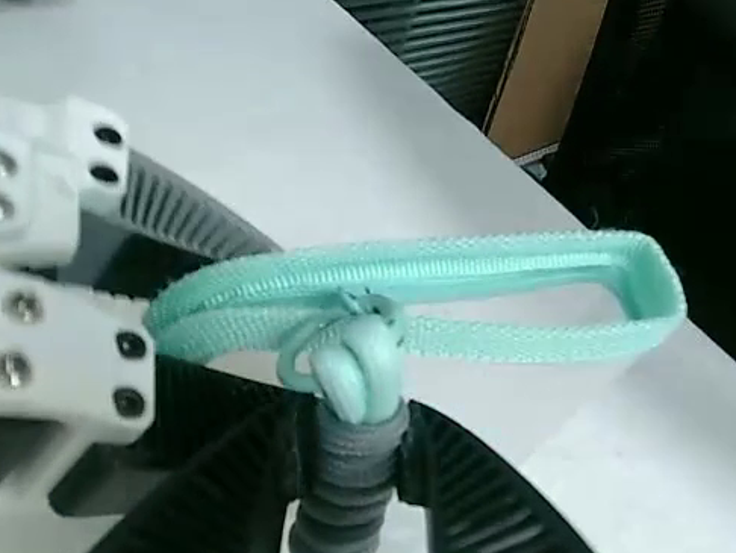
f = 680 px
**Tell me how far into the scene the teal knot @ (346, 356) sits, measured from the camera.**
0.12 m

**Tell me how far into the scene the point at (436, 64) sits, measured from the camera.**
1.14 m

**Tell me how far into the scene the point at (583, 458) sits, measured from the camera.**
0.39 m

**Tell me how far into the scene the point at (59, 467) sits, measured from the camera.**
0.12 m

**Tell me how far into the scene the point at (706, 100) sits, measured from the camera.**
0.46 m

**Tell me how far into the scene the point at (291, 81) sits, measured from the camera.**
0.54 m

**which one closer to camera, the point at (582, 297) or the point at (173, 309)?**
the point at (173, 309)

